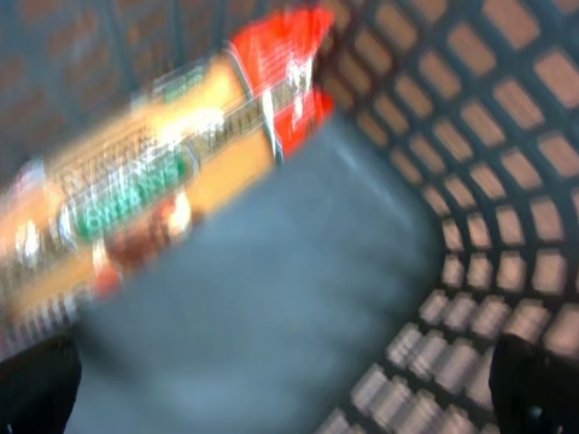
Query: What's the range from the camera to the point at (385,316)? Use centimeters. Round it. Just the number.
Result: 27
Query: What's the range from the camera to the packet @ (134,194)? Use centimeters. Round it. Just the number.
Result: 21
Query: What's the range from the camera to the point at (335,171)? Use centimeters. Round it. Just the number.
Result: 29
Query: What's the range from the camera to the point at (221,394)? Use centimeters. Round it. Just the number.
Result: 24
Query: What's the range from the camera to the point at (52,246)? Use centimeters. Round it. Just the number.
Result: 19
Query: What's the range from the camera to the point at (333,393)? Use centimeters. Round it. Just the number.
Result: 25
